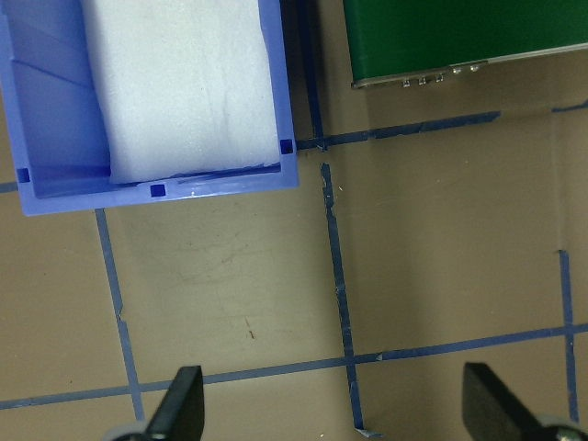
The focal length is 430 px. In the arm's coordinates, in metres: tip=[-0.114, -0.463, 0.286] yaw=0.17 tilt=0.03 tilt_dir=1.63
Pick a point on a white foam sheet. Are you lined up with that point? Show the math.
White foam sheet: at (180, 66)
Going straight down, the gripper lands at: (309, 253)
Error right in the picture ≈ -0.117 m
Error up in the picture ≈ 0.186 m
Picture right, in the arm's axes = (cos(yaw), sin(yaw)) = (cos(0.17), sin(0.17)) = (0.986, 0.169)
Picture up, in the arm's axes = (-sin(yaw), cos(yaw)) = (-0.169, 0.986)
Move = error right × picture right + error up × picture up = -0.117 × (0.986, 0.169) + 0.186 × (-0.169, 0.986) = (-0.147, 0.164) m
Target = tip + move = (-0.114, -0.463) + (-0.147, 0.164) = (-0.261, -0.299) m
Length of the move = √((-0.147)² + 0.164²) = 0.220 m
Lined up (within 0.02 m)? 0.220 ≥ 0.02, so no
